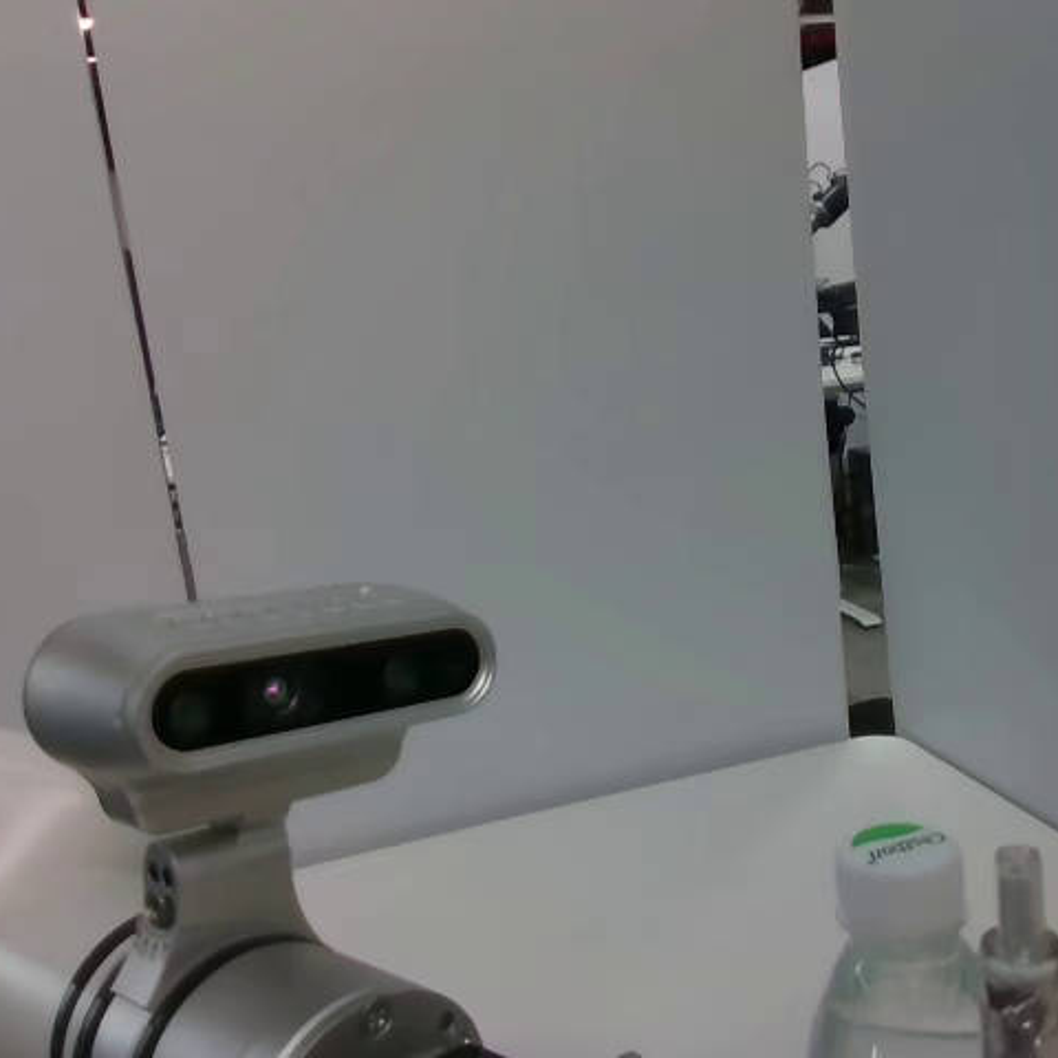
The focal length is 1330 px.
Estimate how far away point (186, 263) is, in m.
0.719
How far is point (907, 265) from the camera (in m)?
0.792
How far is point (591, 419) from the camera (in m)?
0.812
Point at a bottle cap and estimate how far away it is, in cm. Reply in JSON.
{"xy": [900, 876], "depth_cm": 32.9}
